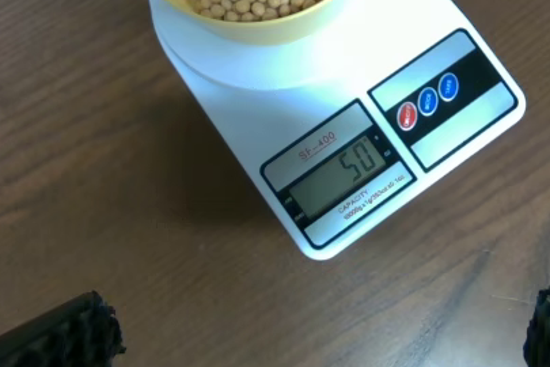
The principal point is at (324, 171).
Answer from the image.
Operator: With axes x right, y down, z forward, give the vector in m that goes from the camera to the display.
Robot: [0.010, 0.001, 0.240]
